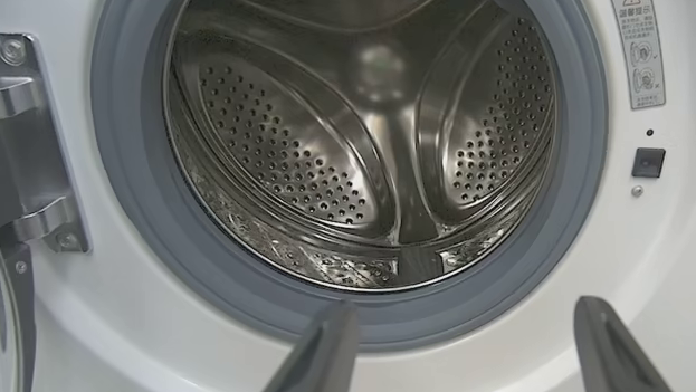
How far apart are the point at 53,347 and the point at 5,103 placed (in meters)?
0.18

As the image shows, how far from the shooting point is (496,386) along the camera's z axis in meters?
0.41

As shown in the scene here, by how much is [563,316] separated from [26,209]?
355mm

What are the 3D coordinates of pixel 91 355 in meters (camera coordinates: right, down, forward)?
(-0.183, 0.117, 0.433)

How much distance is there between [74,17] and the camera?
344 millimetres

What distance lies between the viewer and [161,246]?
15.63 inches

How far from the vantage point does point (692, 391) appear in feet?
1.20

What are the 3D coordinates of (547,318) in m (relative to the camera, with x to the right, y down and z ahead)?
(0.149, 0.092, 0.383)

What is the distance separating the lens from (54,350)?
1.406 ft

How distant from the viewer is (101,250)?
0.40m

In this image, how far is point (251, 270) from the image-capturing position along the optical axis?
0.41m

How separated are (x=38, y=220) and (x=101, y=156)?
0.170ft

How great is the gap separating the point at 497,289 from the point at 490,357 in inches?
2.32

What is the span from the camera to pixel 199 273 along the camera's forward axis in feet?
1.33

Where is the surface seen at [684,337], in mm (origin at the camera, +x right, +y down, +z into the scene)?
(249, 105, 354)

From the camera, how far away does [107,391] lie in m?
0.44

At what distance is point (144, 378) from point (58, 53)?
237mm

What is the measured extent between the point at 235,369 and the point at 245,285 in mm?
72
